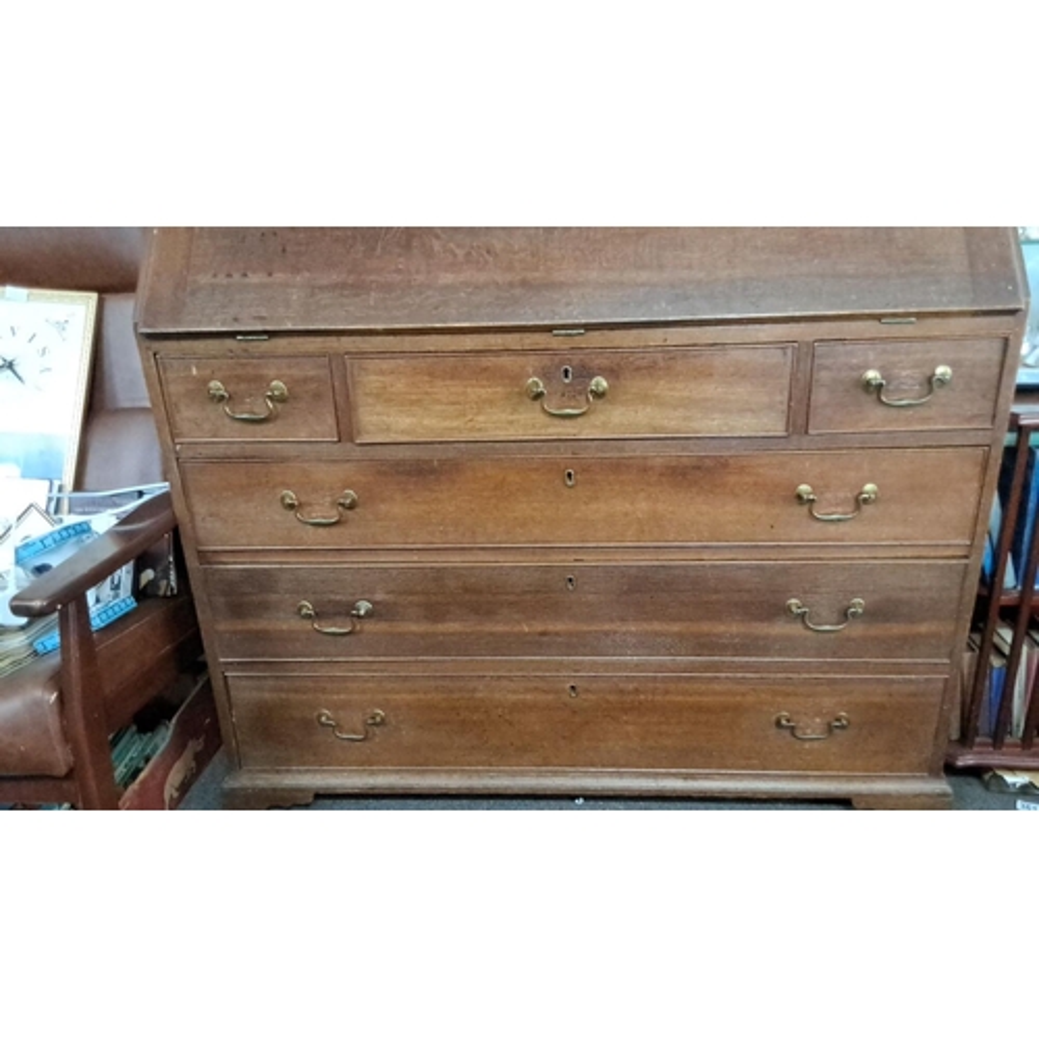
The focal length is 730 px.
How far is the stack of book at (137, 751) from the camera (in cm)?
146.7
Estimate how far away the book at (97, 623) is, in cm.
129.4
